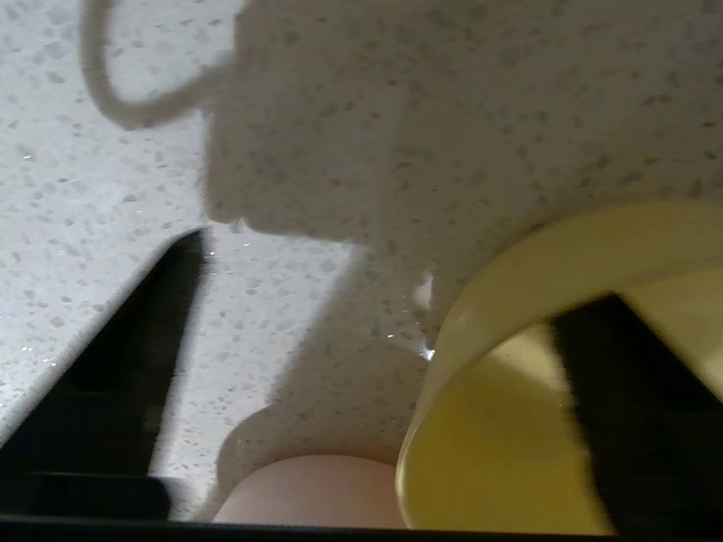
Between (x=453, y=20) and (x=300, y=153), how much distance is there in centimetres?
4.6

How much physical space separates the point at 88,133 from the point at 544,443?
0.546ft

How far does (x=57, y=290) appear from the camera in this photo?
0.494ft

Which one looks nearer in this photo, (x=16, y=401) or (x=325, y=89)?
(x=325, y=89)

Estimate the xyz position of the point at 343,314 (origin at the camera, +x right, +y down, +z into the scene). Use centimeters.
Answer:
(-0.6, 1.3, 14.9)

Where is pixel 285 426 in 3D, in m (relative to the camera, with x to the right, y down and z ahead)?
(-0.028, 0.057, 0.177)

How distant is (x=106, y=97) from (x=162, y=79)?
0.64 inches

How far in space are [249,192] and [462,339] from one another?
0.067 metres

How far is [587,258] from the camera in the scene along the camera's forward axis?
0.349ft

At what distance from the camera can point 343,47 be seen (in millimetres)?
110

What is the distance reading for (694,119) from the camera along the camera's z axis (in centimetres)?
11.4

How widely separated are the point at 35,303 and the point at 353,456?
0.409 ft

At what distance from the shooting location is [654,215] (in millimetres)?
117

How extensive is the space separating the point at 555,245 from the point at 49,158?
0.439 ft

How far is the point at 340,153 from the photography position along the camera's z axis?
4.85 inches

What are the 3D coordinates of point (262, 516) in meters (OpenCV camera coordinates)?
(-0.034, 0.084, 0.162)

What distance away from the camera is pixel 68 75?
0.115 meters

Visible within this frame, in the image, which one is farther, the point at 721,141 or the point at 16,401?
the point at 16,401

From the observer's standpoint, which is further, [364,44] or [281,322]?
[281,322]

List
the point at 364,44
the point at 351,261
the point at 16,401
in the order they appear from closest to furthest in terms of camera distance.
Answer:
the point at 364,44
the point at 351,261
the point at 16,401

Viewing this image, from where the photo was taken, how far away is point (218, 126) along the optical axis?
0.120 m

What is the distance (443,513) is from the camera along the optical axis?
13.5 cm

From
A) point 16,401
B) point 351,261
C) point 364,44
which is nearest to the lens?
point 364,44
